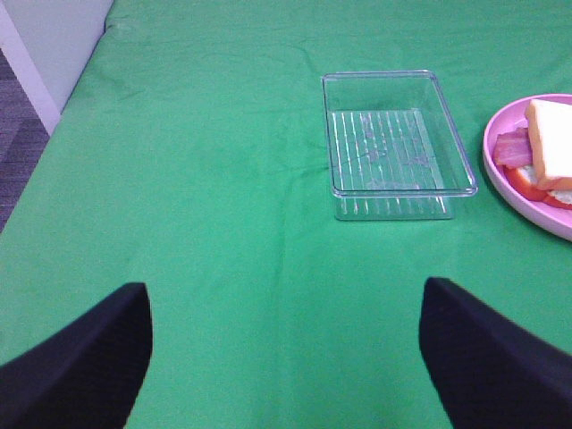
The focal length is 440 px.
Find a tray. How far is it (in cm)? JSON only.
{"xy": [393, 143], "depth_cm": 51.5}
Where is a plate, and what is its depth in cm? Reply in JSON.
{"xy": [500, 179], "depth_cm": 43.7}
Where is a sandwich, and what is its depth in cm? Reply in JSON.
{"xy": [550, 152], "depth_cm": 42.7}
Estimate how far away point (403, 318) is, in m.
0.375
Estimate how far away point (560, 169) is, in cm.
41.3
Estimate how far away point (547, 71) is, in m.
0.602
